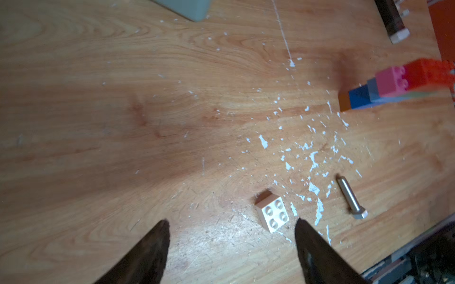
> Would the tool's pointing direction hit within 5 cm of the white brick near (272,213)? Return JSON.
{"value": false}
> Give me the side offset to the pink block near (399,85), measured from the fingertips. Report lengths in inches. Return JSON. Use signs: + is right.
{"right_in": 8.3}
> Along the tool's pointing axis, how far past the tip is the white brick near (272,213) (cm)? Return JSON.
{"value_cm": 7.6}
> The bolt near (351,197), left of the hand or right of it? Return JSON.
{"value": "right"}
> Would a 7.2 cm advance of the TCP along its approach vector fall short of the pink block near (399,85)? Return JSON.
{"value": true}
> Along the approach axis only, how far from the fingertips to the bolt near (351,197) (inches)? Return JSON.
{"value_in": 5.1}
